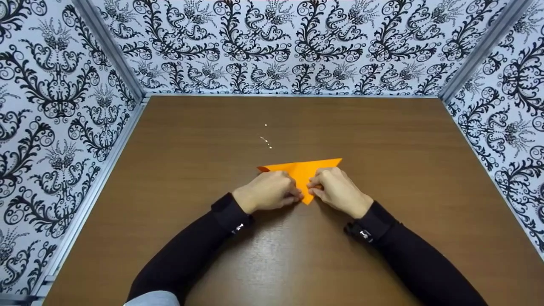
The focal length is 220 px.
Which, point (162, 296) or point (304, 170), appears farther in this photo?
point (304, 170)

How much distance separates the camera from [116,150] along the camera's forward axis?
2.467 feet

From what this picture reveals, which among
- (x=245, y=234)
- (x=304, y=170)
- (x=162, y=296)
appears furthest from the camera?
(x=304, y=170)

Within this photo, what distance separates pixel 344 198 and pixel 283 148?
0.269m

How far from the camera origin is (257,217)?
1.812ft

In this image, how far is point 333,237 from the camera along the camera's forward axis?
529mm

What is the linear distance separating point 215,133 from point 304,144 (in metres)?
0.298

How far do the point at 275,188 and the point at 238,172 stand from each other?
0.652ft

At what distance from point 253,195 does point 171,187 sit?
1.022ft

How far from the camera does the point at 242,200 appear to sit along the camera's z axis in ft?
1.551

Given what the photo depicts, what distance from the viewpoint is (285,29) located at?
67.6cm

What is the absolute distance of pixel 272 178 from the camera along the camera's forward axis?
513mm

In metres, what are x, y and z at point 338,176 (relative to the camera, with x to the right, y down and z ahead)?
(0.159, 0.059, 0.519)

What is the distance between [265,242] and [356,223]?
213mm

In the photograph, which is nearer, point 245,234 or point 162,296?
point 162,296

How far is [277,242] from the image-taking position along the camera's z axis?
530 mm

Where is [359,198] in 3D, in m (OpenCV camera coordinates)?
(0.196, 0.104, 0.487)

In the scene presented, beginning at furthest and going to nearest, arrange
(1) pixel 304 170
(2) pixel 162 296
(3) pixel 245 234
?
(1) pixel 304 170 > (3) pixel 245 234 > (2) pixel 162 296

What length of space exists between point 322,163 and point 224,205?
12.77 inches

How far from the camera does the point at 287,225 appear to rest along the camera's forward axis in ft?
1.812

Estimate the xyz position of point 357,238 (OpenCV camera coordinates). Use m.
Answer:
(0.203, 0.203, 0.519)

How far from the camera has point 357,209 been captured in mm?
472
